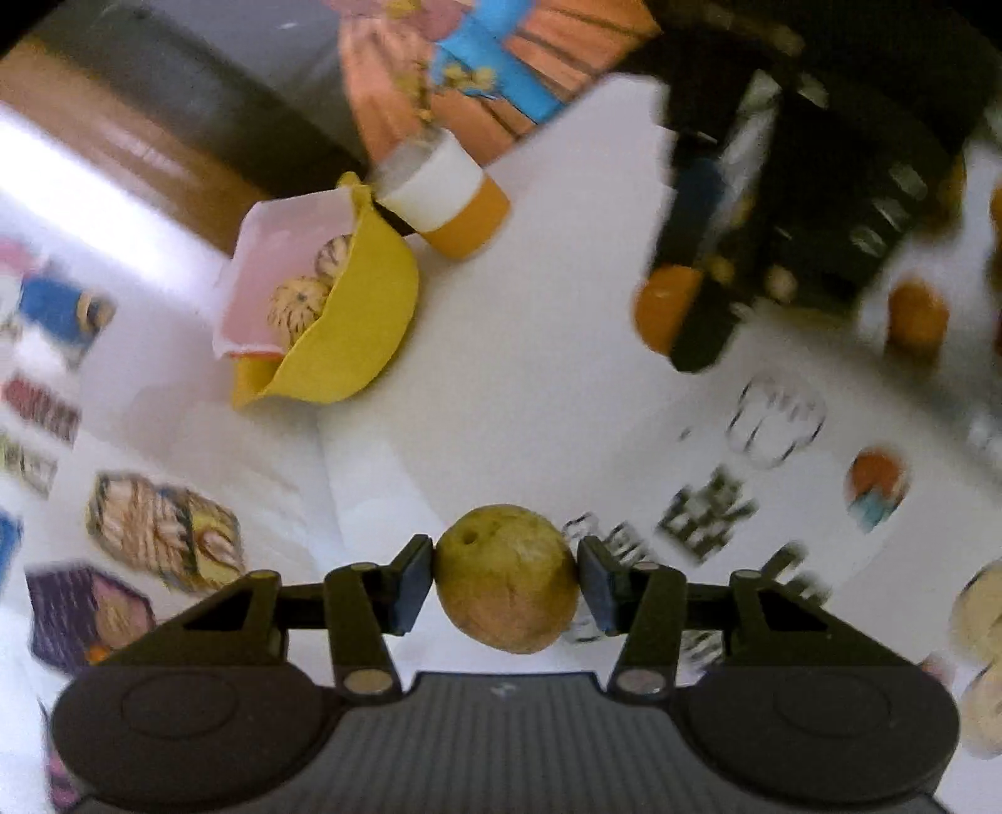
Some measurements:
To grasp the brownish-green round fruit near (x=506, y=580), what opening width is needed? Give it in centimetres. Use a full sentence.
From the image, the width of the brownish-green round fruit near (x=506, y=580) is estimated at 4.6 cm.
Estimate depth: the bowl near (x=357, y=314). Give it in centimetres. Tell me briefly.
The bowl near (x=357, y=314) sits 31.7 cm from the camera.
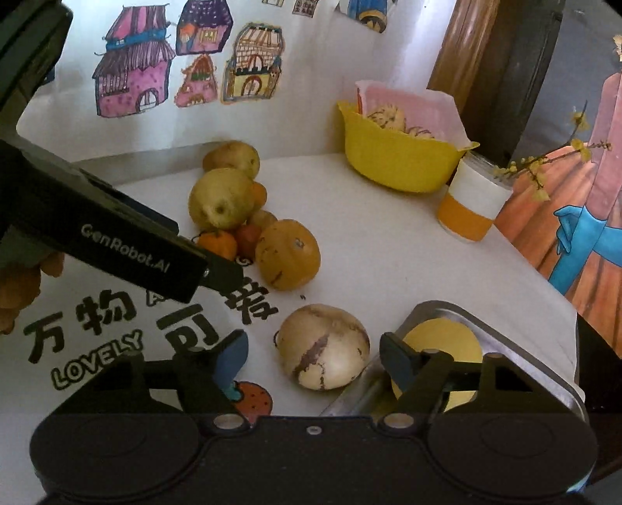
To grasp the pale striped round fruit near (x=325, y=346), what opening width is needed? Give it in centimetres. Use a full sentence.
From the image, the width of the pale striped round fruit near (x=325, y=346) is estimated at 4.7 cm.
Estimate depth: the yellow fruit near (x=443, y=338). Give it in centimetres. Tell me briefly.
The yellow fruit near (x=443, y=338) sits 13.8 cm from the camera.
